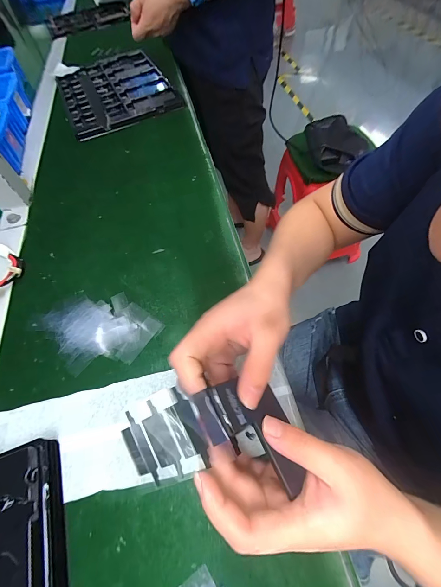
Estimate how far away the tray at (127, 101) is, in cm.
60.9
